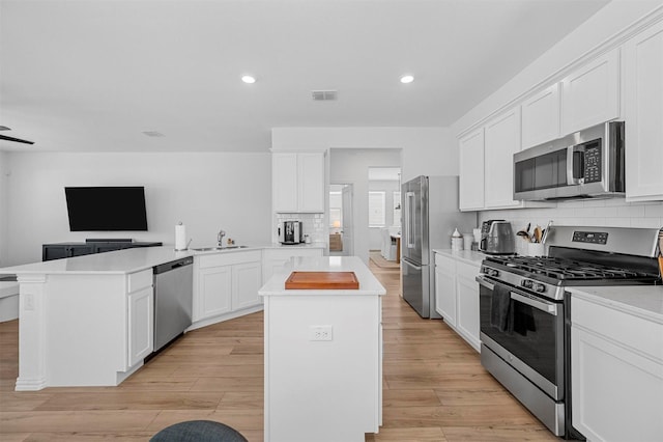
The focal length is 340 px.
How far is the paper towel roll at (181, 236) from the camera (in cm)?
401.6
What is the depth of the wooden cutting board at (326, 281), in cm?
184.0
